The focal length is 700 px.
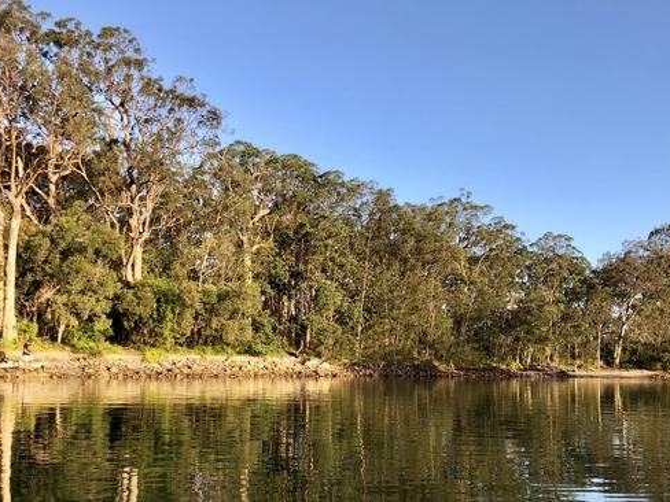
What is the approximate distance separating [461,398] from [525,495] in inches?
1129

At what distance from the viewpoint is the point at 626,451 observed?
72.4 ft

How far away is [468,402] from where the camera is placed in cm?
4008

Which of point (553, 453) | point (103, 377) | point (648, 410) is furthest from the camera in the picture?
point (103, 377)

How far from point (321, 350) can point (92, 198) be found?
93.2 ft

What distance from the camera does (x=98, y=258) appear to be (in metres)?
57.7

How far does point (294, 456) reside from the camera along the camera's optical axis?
19.5 metres

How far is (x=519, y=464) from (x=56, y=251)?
4446 centimetres

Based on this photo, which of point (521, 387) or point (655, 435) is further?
point (521, 387)

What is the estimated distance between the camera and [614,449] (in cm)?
2257

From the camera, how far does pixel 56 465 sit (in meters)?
16.8

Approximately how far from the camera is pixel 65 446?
19.6 m

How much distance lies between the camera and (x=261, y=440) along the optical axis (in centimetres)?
2223

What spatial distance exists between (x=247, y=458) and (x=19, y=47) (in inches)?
1763

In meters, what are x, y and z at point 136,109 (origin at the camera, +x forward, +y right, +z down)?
(65.11, -18.47, -13.23)

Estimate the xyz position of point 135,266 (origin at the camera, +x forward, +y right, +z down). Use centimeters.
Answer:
(6624, -1892, 150)

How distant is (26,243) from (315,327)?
1198 inches

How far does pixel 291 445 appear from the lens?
21492 millimetres

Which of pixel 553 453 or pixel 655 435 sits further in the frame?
pixel 655 435

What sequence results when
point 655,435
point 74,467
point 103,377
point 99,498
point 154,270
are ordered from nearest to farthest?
point 99,498 → point 74,467 → point 655,435 → point 103,377 → point 154,270

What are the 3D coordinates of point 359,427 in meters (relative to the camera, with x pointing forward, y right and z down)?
(26.48, 0.91, 6.69)

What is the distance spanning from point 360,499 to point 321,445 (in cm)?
748
